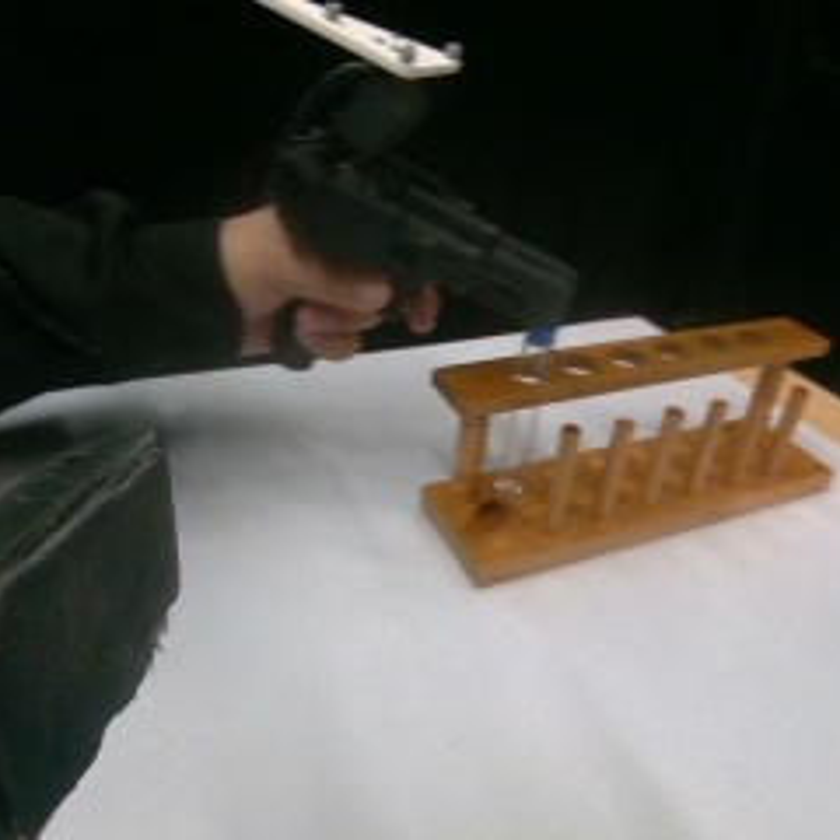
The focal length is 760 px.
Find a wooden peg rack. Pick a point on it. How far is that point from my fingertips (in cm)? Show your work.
Where the fingertips would meet: pixel (510, 463), depth ≈ 11.2 cm
Wooden peg rack: pixel (607, 498), depth ≈ 38.2 cm
Forward = object depth − fingertip depth = 38.2 − 11.2 = 27.0 cm
Right of the fingertips ≈ 7.0 cm
Down from the fingertips ≈ 3.4 cm
Distance = √(forward² + right² + down²) = √(27.0² + 7.0² + 3.4²) = 28.1 cm
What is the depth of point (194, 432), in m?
0.455
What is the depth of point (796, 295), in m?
1.513
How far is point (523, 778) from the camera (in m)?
0.276
